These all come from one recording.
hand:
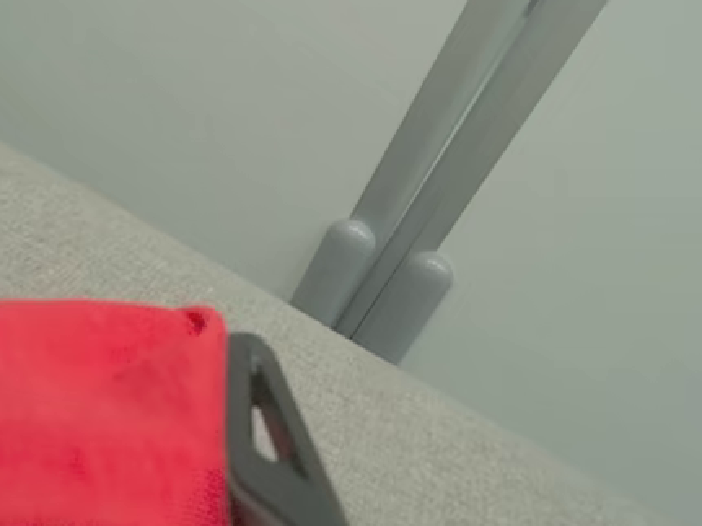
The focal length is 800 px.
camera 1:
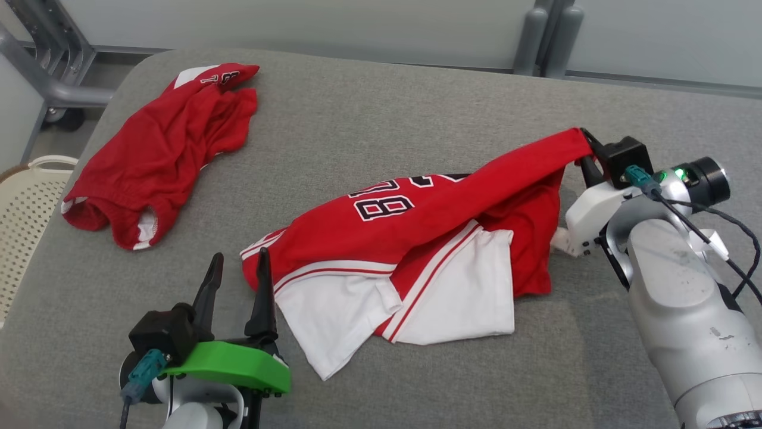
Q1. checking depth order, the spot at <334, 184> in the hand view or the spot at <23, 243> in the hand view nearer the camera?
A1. The spot at <23, 243> in the hand view.

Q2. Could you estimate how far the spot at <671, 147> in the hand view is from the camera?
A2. Close to 20.4 inches.

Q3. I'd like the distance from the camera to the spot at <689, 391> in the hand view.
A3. 23.2 inches.

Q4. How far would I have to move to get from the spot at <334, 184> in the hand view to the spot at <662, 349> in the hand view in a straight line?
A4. About 9.6 inches.

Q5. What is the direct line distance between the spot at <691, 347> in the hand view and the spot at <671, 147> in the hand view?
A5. Just about 5.5 inches.

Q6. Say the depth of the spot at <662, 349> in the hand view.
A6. 22.9 inches, roughly.

